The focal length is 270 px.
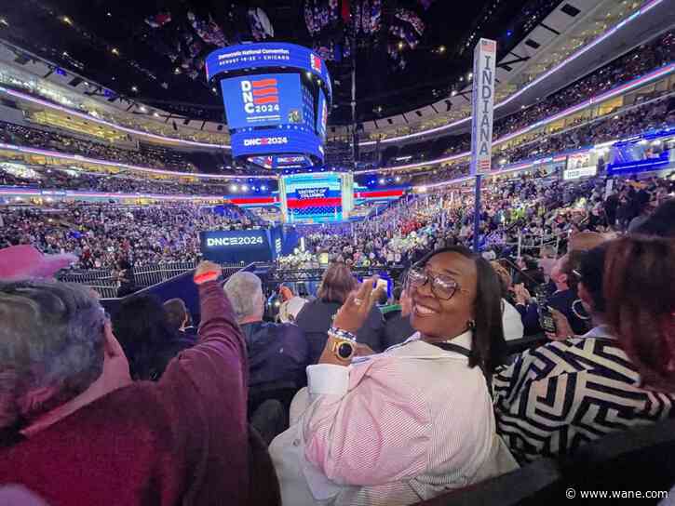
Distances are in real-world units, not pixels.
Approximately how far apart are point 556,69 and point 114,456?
2615 centimetres

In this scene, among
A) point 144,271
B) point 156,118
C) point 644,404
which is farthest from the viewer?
point 156,118

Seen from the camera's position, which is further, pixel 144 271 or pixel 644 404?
pixel 144 271

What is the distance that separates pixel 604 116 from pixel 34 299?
25.4m

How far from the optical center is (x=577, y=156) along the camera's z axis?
1526 centimetres

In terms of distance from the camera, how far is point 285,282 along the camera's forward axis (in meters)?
6.77

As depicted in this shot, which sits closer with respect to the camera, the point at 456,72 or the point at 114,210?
the point at 456,72

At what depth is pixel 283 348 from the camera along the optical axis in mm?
1760

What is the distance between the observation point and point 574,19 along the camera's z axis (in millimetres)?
14539

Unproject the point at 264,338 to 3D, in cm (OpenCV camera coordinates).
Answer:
(-50, 59, 186)

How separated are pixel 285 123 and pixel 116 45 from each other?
9.77 m

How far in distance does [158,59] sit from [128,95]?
647 cm

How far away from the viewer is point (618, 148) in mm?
13023

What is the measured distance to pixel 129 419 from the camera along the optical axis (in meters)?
0.58

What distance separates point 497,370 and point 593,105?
2546 cm

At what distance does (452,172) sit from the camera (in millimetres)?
29625

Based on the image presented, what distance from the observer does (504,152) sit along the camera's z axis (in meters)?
26.5

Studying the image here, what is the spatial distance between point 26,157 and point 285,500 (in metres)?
32.9

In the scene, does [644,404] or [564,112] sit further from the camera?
[564,112]

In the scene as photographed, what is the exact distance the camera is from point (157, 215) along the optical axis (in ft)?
85.9

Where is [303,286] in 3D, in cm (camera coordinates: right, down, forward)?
(-91, 90, 737)

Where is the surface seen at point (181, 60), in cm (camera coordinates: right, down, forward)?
(-795, -977, 1374)

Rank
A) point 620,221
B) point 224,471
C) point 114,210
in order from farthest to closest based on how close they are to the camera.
point 114,210
point 620,221
point 224,471
